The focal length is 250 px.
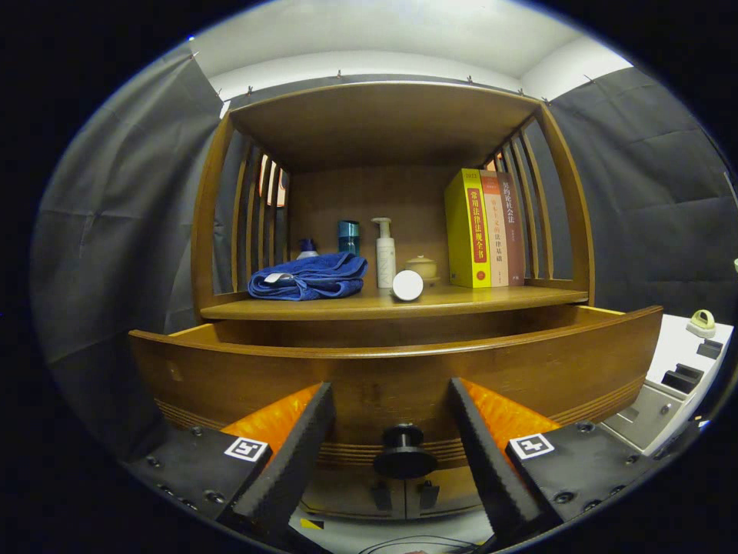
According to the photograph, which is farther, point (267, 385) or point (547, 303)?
point (547, 303)

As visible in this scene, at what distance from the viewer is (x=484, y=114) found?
392 millimetres

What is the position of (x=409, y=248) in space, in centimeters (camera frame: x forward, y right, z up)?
(73.5, 11.8, 9.9)

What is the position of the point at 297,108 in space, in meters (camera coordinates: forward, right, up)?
(0.392, -0.160, 0.398)

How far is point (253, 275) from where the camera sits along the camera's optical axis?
18.65 inches

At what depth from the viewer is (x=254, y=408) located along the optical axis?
0.505ft

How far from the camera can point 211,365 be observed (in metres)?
0.16

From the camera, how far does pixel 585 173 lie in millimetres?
1029

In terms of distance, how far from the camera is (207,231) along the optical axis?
35.6 centimetres

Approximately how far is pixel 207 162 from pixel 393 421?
0.49 metres

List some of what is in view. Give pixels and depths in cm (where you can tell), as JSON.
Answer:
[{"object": "cabinet", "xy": [387, 131], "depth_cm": 51.6}, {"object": "knob", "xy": [403, 454]}, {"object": "drawer", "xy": [394, 369], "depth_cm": 14.7}, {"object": "small pot", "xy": [422, 267], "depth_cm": 62.4}, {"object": "folded towel", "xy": [310, 277], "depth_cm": 44.0}]

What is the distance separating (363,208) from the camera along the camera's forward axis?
29.39 inches

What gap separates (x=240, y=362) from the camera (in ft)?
0.51

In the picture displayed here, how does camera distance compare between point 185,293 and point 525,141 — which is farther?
point 185,293

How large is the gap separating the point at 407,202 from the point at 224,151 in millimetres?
544

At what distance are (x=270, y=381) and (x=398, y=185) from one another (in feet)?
2.40

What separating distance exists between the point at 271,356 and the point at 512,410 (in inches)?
5.91

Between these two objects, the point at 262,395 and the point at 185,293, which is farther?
the point at 185,293
